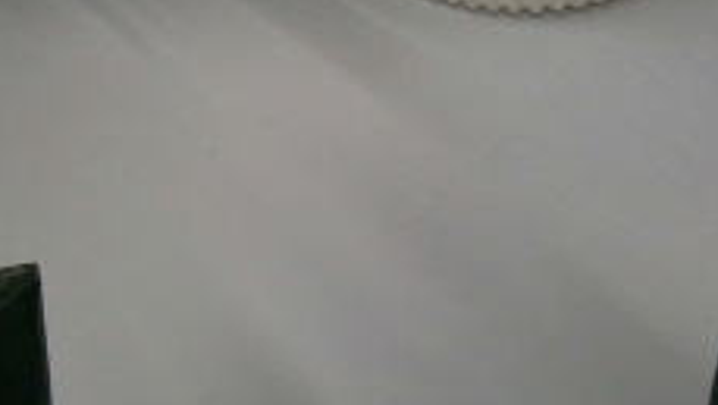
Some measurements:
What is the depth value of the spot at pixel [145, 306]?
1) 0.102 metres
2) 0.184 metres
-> 2
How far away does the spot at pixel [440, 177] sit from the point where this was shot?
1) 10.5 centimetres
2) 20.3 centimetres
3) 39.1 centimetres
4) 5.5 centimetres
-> 2
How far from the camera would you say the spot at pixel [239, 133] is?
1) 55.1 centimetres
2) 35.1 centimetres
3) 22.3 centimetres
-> 3
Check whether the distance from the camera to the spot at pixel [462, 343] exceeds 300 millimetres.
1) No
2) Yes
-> 1
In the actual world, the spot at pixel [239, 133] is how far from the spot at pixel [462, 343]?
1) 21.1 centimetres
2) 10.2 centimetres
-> 2
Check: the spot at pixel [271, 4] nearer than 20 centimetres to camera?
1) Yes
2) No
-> 2
